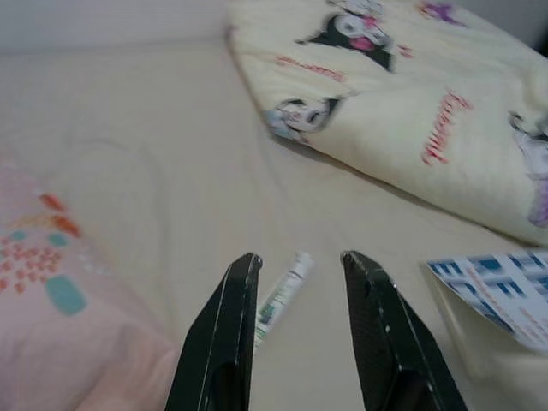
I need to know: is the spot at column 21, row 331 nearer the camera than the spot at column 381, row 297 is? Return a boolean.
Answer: false
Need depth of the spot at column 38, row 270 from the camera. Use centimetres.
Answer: From where the picture was taken, the spot at column 38, row 270 is about 30.2 cm away.
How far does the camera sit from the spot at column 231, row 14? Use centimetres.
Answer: The range from the camera to the spot at column 231, row 14 is 82.4 cm.
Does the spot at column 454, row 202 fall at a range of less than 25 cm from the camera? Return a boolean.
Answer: false
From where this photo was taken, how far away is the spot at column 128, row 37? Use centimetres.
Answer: From where the picture was taken, the spot at column 128, row 37 is about 82.4 cm away.
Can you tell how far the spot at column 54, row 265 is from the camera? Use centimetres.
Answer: The depth of the spot at column 54, row 265 is 31.3 cm.
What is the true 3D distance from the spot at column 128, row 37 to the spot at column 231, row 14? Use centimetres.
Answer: The segment joining the spot at column 128, row 37 and the spot at column 231, row 14 has a length of 25.1 cm.
